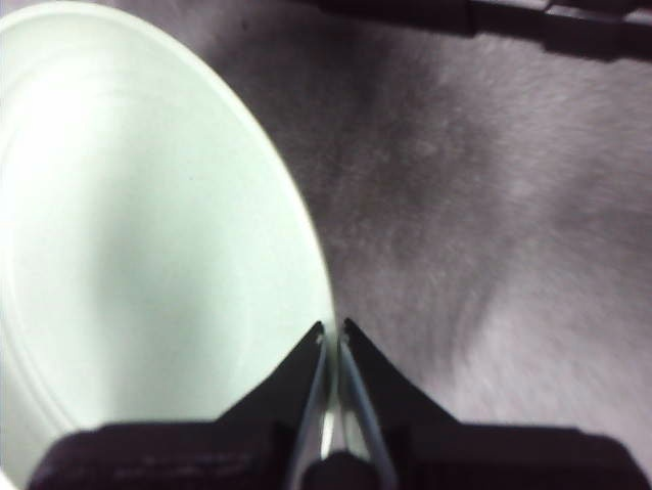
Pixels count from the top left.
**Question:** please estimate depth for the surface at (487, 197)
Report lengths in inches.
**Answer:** Approx. 7.1 inches

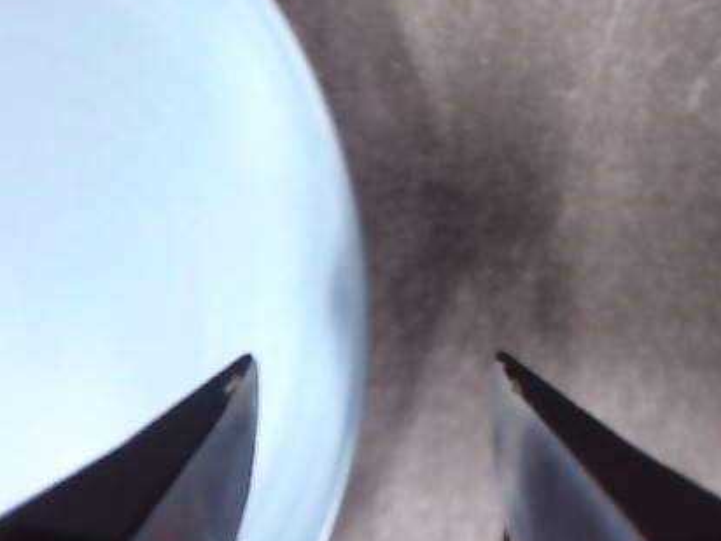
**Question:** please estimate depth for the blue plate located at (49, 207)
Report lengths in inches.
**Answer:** Approx. 7.3 inches

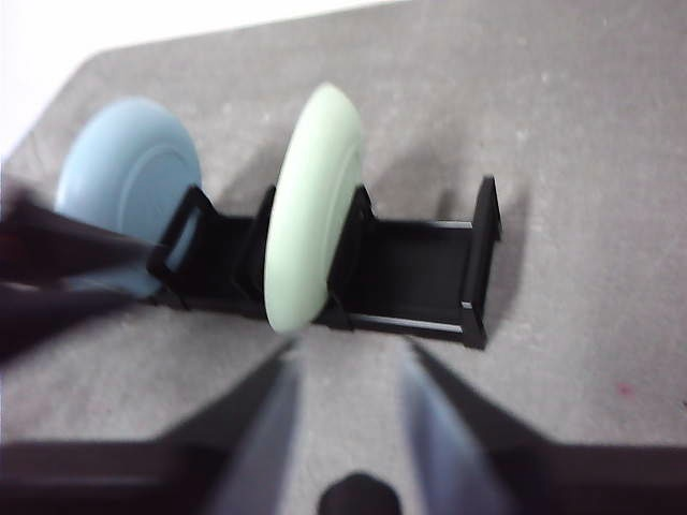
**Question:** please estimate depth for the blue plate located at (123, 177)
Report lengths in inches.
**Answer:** Approx. 16.0 inches

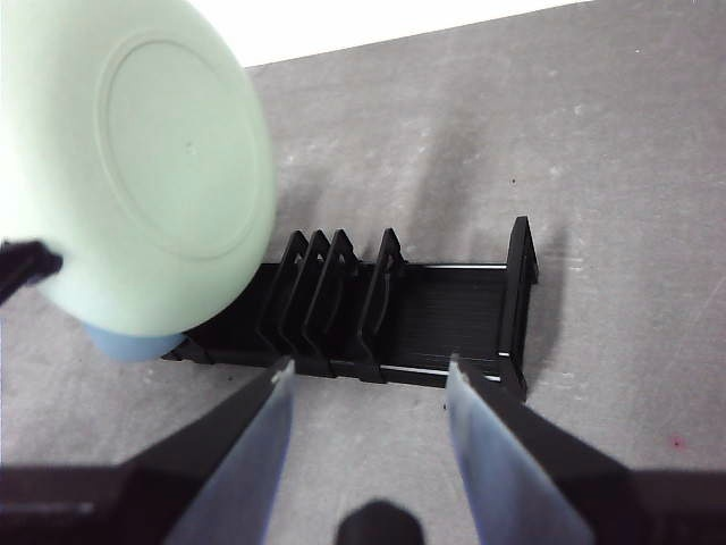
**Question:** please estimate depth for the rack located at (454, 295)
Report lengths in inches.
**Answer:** Approx. 18.1 inches

